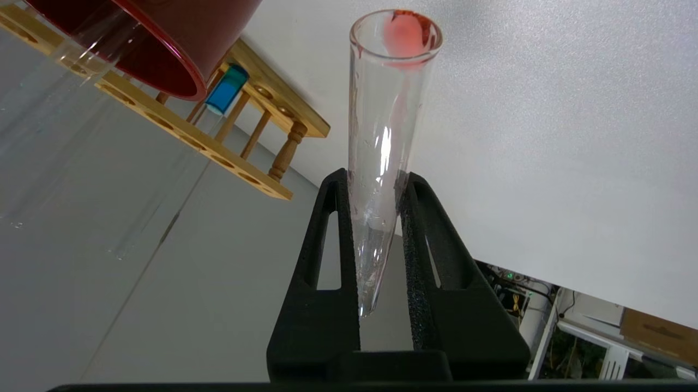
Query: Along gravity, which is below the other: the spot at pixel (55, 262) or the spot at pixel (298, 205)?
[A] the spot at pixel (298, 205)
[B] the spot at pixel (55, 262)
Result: A
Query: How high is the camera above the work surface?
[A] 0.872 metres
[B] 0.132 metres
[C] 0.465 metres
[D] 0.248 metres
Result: B
